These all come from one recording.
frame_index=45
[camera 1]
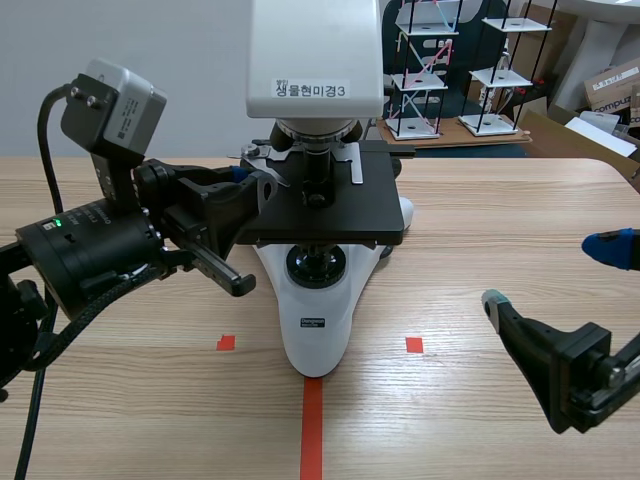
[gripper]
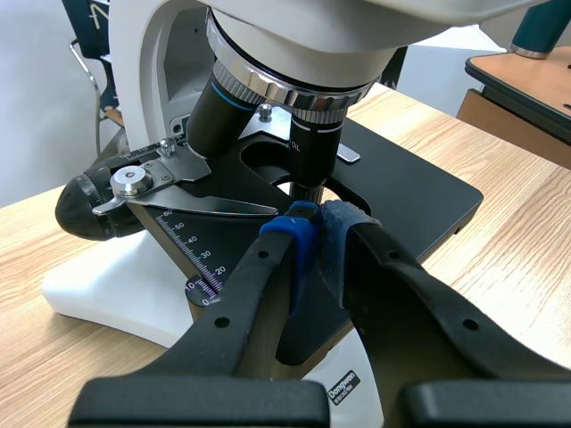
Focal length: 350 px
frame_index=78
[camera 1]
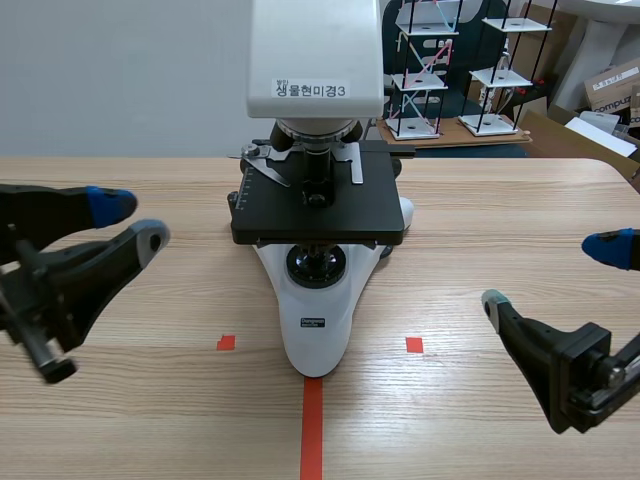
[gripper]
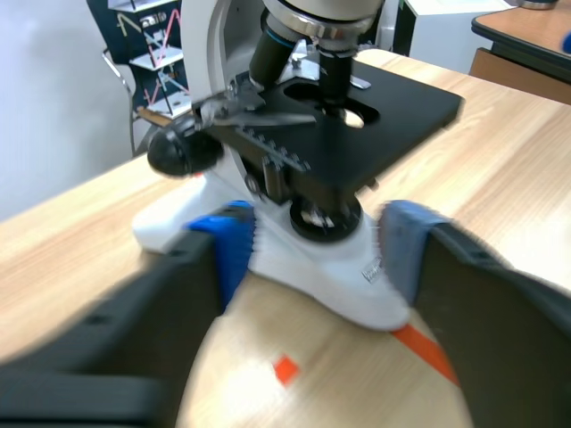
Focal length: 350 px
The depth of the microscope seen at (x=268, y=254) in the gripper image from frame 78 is 0.326 meters.
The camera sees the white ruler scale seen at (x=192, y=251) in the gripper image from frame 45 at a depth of 0.139 meters.
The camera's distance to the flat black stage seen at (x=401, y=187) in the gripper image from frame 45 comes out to 0.177 meters.
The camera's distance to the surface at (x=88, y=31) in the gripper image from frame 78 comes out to 1.256 meters.
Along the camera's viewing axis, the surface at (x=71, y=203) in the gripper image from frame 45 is 0.221 meters out.
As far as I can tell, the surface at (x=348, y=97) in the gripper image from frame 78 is 0.249 meters from the camera.
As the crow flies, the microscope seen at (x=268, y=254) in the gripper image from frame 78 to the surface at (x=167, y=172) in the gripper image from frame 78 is 0.117 meters.
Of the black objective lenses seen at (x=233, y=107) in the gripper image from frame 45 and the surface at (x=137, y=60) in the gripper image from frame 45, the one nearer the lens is the black objective lenses seen at (x=233, y=107) in the gripper image from frame 45.
